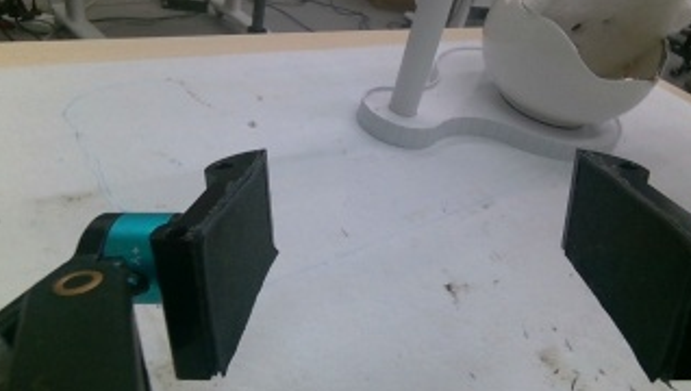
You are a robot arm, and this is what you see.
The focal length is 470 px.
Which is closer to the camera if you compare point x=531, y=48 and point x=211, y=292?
point x=211, y=292
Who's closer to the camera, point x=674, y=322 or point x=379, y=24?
point x=674, y=322
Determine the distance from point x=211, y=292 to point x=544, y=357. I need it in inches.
6.8
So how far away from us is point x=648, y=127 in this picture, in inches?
17.3
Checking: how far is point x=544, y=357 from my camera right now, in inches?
7.9
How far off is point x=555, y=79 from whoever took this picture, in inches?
12.2
